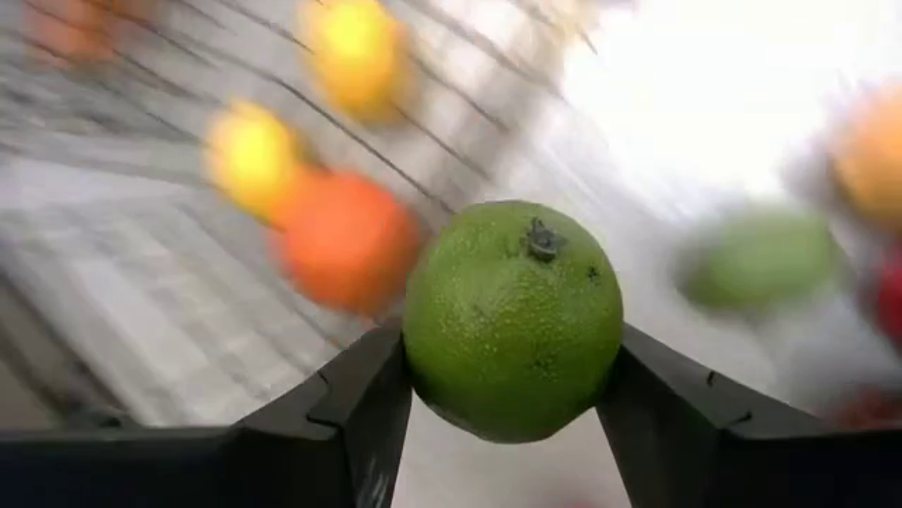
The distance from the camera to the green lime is 3.1 inches.
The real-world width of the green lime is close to 1.7 inches.
